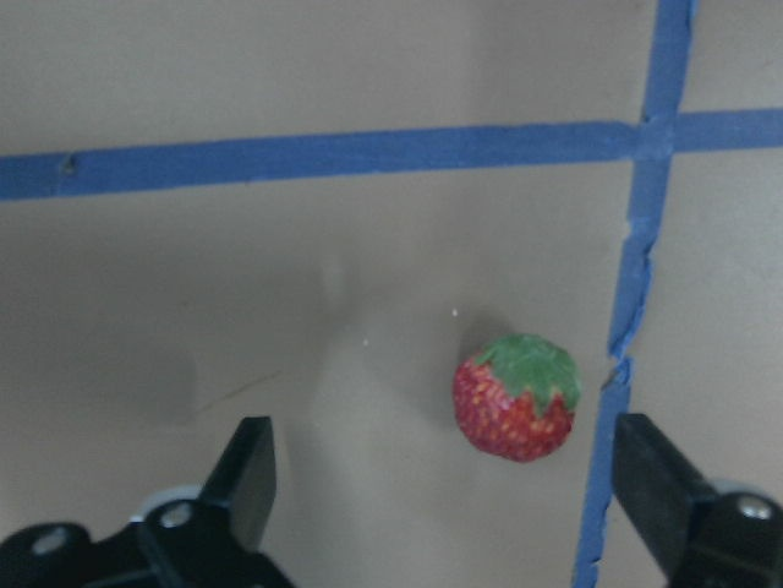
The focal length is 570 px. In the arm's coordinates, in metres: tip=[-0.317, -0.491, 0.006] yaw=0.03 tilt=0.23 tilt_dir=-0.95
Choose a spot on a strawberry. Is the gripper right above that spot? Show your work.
Strawberry: at (518, 388)
Going straight down, the gripper lands at: (437, 413)
Gap right in the image ≈ 0.018 m
Gap up in the image ≈ 0.015 m
Image right, in the arm's axes = (cos(yaw), sin(yaw)) = (cos(0.03), sin(0.03)) = (1.000, 0.030)
Image up, in the arm's axes = (-sin(yaw), cos(yaw)) = (-0.030, 1.000)
Move = gap right × image right + gap up × image up = 0.018 × (1.000, 0.030) + 0.015 × (-0.030, 1.000) = (0.018, 0.016) m
Goal = tip + move = (-0.317, -0.491) + (0.018, 0.016) = (-0.299, -0.475) m
Length of the move = √(0.018² + 0.016²) = 0.024 m
Lined up (within 0.02 m)? 0.024 ≥ 0.02, so no
